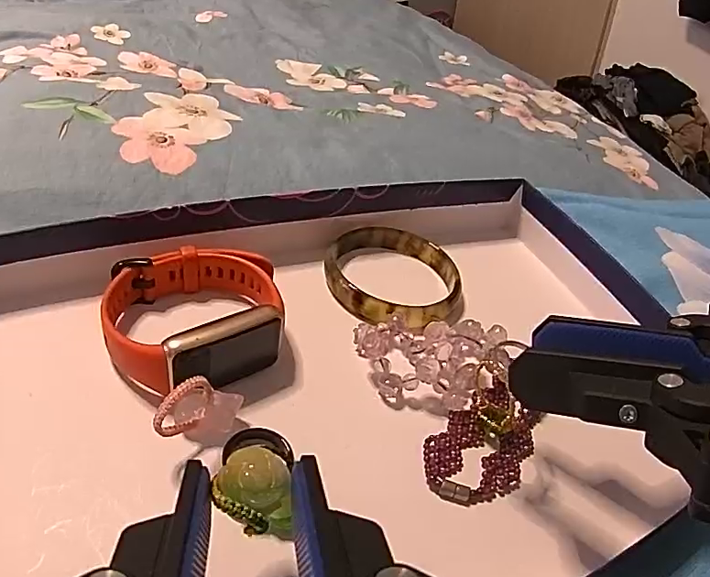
<question>Am I right that the spot at (x=15, y=7) is closer to the camera than the spot at (x=52, y=375), or not?</question>
<answer>No.</answer>
<question>Estimate, in the real 3D scene, the distance from the spot at (x=524, y=338) to the spot at (x=428, y=33). Measure in cm. Just the number.</question>
<answer>100.3</answer>
<question>Depth of the spot at (x=591, y=122) minus depth of the spot at (x=208, y=317), in cm? Just the number.</question>
<answer>63.7</answer>
<question>Estimate the true distance between the spot at (x=15, y=7) and the spot at (x=405, y=573). Measure in cm. Just the number.</question>
<answer>103.4</answer>
<question>Camera-to-spot at (x=524, y=338) range, in cm? Just the number.</question>
<answer>24.5</answer>
